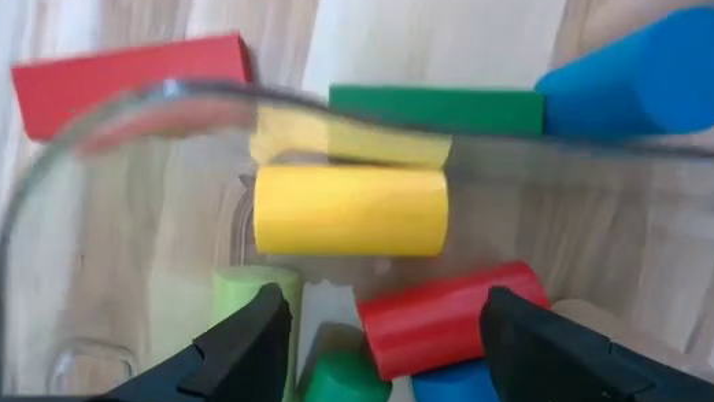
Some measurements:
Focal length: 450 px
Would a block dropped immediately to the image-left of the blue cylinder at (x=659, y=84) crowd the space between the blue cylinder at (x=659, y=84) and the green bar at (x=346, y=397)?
yes
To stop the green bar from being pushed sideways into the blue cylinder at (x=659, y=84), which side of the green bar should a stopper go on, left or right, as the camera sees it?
right
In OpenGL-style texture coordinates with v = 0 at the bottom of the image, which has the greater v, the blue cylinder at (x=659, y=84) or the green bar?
the blue cylinder
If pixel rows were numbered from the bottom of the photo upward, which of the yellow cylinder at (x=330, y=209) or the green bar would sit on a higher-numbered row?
the yellow cylinder
